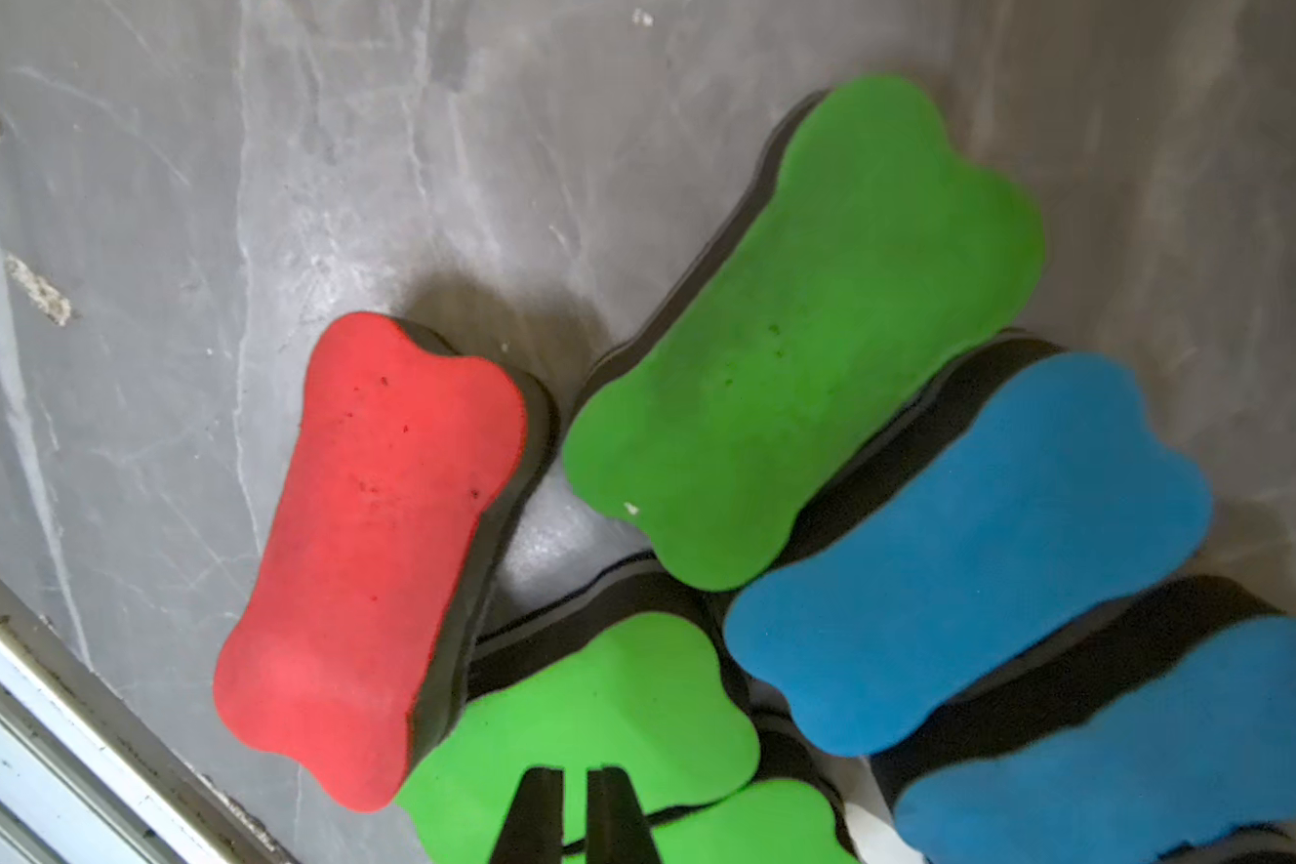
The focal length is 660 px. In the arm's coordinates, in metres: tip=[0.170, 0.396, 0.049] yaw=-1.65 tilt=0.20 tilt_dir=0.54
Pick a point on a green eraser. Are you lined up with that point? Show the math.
Green eraser: pixel (870, 264)
Spot straight below the gripper: (580, 686)
Gap right in the picture ≈ 0.040 m
Gap up in the picture ≈ 0.070 m
Picture right, in the arm's axes = (cos(yaw), sin(yaw)) = (cos(-1.65), sin(-1.65)) = (-0.079, -0.997)
Picture up, in the arm's axes = (-sin(yaw), cos(yaw)) = (0.997, -0.079)
Move = gap right × picture right + gap up × picture up = 0.040 × (-0.079, -0.997) + 0.070 × (0.997, -0.079) = (0.067, -0.045) m
Goal = tip + move = (0.170, 0.396) + (0.067, -0.045) = (0.237, 0.351) m
Distance to move = √(0.067² + (-0.045)²) = 0.081 m
Lined up (within 0.02 m)? 0.081 ≥ 0.02, so no
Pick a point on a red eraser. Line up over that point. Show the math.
Red eraser: pixel (421, 446)
Spot straight below the gripper: (580, 686)
Gap right in the picture ≈ -0.025 m
Gap up in the picture ≈ 0.043 m
Picture right, in the arm's axes = (cos(yaw), sin(yaw)) = (cos(-1.65), sin(-1.65)) = (-0.079, -0.997)
Picture up, in the arm's axes = (-sin(yaw), cos(yaw)) = (0.997, -0.079)
Move = gap right × picture right + gap up × picture up = -0.025 × (-0.079, -0.997) + 0.043 × (0.997, -0.079) = (0.045, 0.022) m
Goal = tip + move = (0.170, 0.396) + (0.045, 0.022) = (0.215, 0.418) m
Distance to move = √(0.045² + 0.022²) = 0.050 m
Lined up before the move (within 0.02 m)? 0.050 ≥ 0.02, so no
